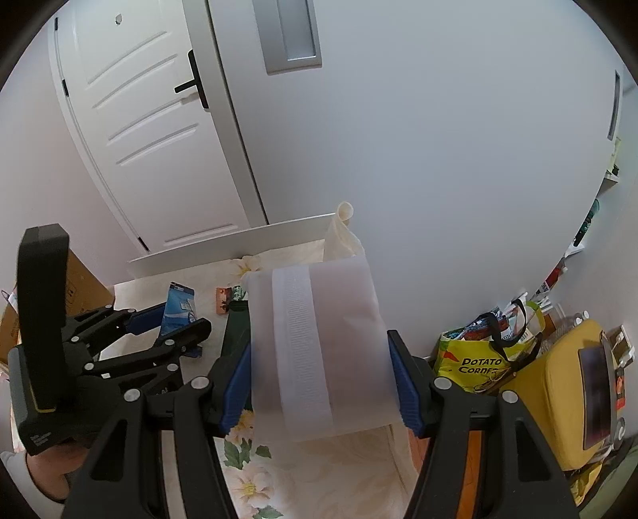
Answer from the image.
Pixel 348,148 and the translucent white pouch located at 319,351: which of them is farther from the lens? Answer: Pixel 348,148 is the farther one.
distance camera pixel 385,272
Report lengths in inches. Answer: Somewhere near 14.5 inches.
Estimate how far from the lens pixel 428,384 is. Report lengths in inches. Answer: Estimated at 2.9 inches.
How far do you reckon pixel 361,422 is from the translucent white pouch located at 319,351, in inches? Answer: They're about 1.4 inches apart.
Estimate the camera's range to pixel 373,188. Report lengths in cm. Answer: Around 24.9 centimeters.
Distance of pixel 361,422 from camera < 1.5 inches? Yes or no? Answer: no
